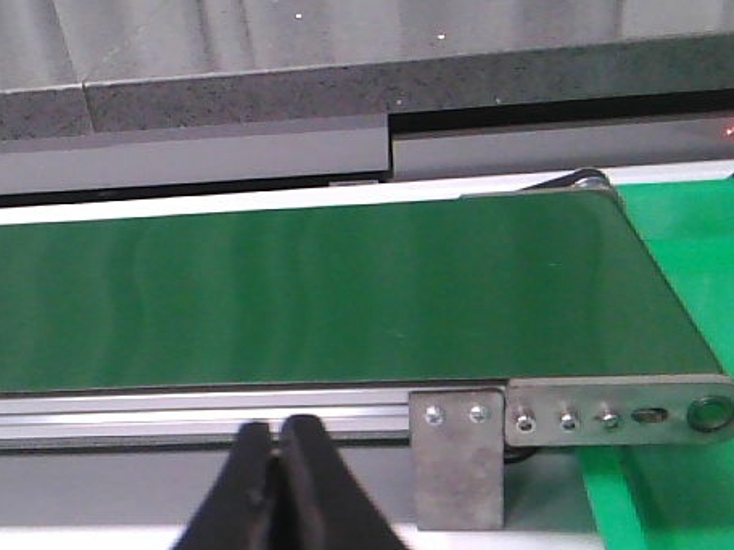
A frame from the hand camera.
Distance from the jaw tips to the green tray seen at (694, 521) along the approach axis in cm? Tell me briefly.
Answer:
Close to 15.2 centimeters.
Which way in the onboard image, up or down, gets the tool pointing at the green tray seen at (694, 521)? Answer in a sentence.
Answer:
The answer is down.
How far across, left or right, is the green tray seen at (694, 521) from the jaws in cm? Tell me briefly.
Answer:
15.5 centimeters right.
